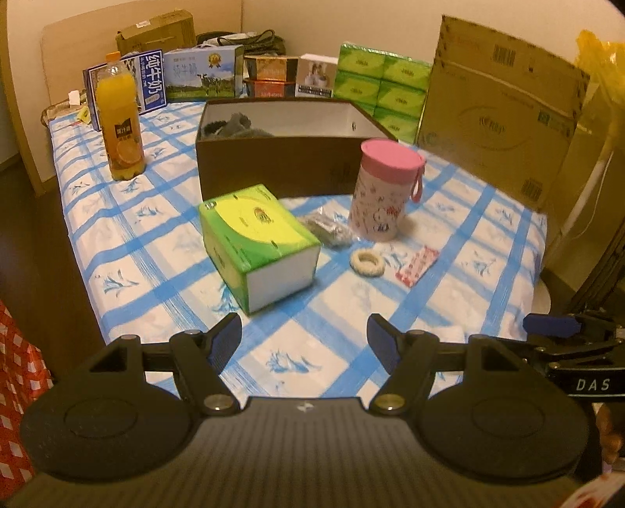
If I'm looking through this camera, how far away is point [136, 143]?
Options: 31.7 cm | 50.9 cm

50.9 cm

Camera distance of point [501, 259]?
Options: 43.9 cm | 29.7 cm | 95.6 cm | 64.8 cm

43.9 cm

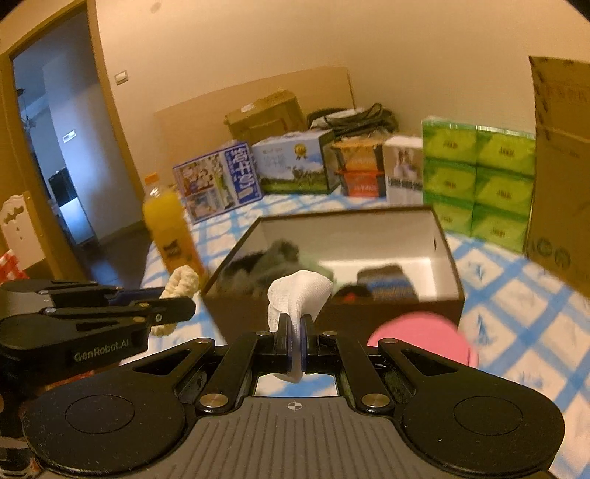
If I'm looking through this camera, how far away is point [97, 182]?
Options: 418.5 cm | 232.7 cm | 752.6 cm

232.7 cm

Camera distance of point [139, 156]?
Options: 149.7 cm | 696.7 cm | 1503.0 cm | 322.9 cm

149.7 cm

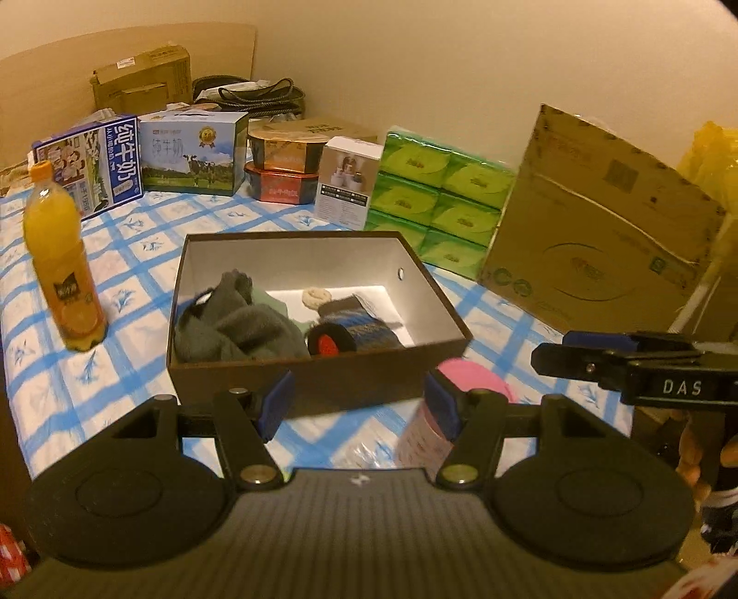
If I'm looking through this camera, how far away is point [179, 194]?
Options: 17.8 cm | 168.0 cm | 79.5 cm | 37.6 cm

79.5 cm

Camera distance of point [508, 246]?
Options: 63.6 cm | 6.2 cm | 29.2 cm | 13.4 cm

63.6 cm

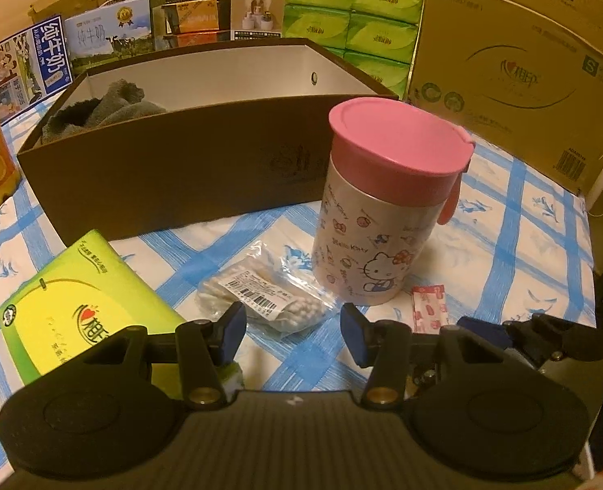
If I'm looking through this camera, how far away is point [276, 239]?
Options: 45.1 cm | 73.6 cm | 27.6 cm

27.6 cm

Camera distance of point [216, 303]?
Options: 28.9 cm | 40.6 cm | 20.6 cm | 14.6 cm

20.6 cm

